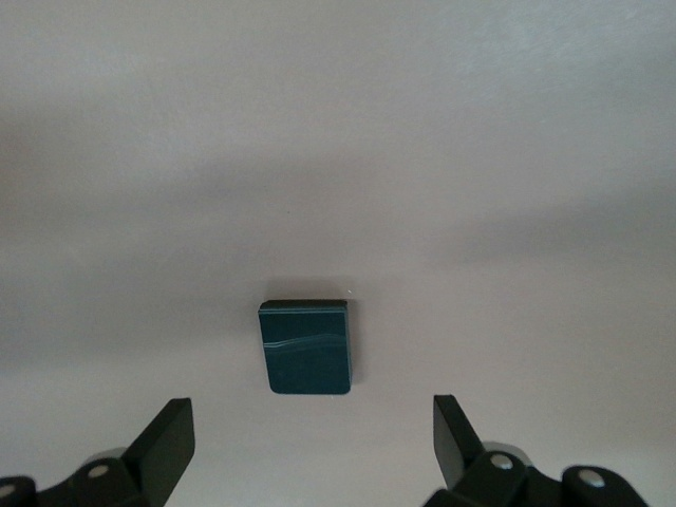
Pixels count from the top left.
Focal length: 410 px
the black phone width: 7.2 cm
